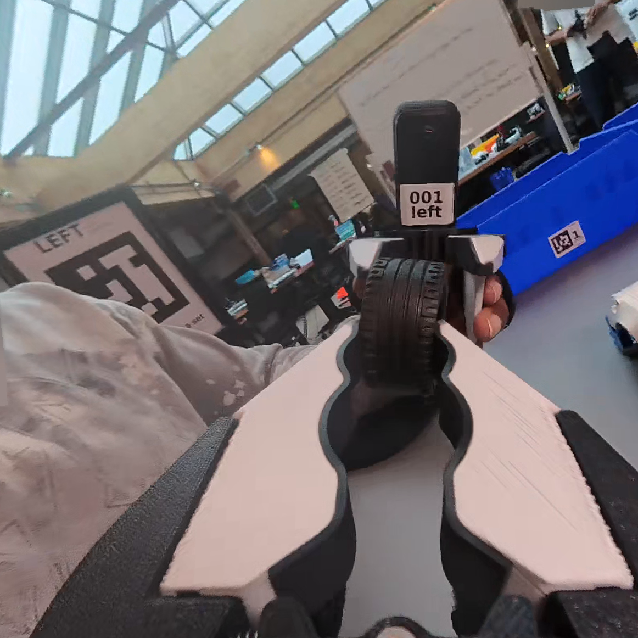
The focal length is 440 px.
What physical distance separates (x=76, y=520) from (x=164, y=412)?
0.112 meters

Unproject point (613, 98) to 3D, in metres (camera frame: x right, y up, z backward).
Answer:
(2.311, 1.710, -3.300)

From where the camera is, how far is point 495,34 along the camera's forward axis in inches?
86.77

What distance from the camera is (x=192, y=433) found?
14.07 inches

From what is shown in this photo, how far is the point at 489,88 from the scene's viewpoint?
227.3 cm

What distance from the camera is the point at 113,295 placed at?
80.7 centimetres

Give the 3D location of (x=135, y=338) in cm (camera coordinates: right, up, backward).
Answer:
(-14.9, -2.1, -41.1)

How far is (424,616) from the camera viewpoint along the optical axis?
203 millimetres

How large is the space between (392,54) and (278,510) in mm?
2682

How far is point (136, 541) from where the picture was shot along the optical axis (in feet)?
0.234

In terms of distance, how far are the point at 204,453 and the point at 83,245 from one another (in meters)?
0.800

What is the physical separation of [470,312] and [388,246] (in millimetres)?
59

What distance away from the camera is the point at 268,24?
5406 millimetres

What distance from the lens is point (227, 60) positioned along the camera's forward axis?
5.617 meters

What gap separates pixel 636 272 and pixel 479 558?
1.431ft

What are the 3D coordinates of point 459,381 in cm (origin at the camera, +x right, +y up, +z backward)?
(3.3, -1.5, -9.9)

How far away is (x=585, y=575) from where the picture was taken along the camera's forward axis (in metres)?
0.054
